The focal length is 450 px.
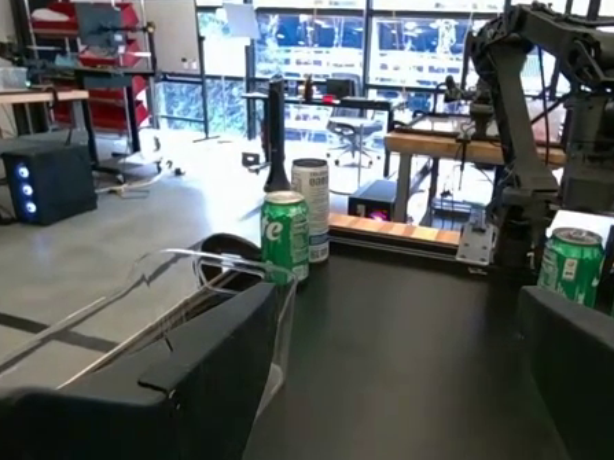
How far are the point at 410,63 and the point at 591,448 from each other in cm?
425.0

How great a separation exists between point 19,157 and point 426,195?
8.675ft

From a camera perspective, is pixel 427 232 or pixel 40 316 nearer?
pixel 427 232

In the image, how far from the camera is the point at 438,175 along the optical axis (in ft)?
9.818

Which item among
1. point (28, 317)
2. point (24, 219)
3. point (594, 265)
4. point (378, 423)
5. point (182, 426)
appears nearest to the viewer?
point (182, 426)

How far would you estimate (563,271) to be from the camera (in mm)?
477

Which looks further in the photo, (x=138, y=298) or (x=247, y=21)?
(x=247, y=21)

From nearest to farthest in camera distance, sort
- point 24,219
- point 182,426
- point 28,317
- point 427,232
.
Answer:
point 182,426, point 427,232, point 28,317, point 24,219

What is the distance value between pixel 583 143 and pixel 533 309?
0.467 meters

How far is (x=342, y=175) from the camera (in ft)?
12.893

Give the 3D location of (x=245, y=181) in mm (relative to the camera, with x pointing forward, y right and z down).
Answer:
(4195, -553, -442)

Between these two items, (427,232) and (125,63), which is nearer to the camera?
(427,232)

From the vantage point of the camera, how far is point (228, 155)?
190.18 inches

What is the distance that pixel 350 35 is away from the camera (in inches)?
161.03

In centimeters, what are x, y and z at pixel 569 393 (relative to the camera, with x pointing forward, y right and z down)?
(8.0, 5.0, 3.1)

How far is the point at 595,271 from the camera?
46.9cm

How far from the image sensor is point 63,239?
9.607 ft

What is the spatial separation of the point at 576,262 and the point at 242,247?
44.7cm

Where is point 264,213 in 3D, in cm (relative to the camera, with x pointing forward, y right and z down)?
(60.5, -5.5, -2.2)

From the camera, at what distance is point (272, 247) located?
1.987 ft

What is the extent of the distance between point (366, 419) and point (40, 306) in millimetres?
2187

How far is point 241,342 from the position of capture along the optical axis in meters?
0.083

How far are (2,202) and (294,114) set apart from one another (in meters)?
2.285
